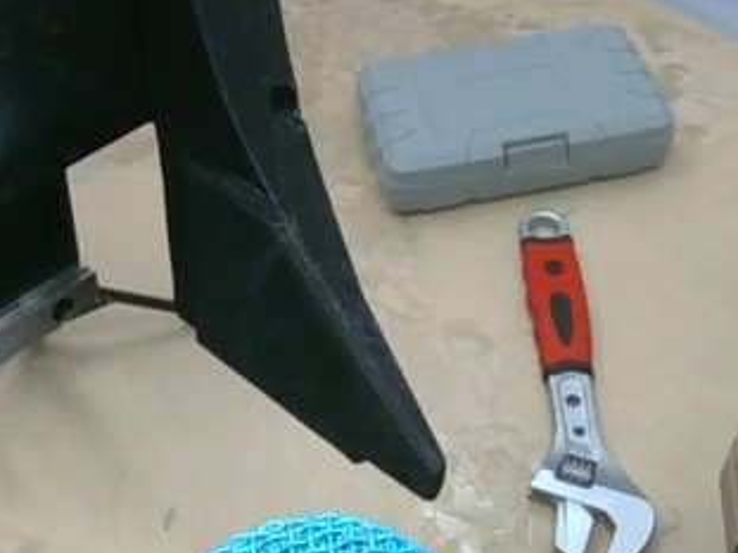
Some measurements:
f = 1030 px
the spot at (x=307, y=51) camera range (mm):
713
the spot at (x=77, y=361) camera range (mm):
581
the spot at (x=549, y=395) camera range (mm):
550
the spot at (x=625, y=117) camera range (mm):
638
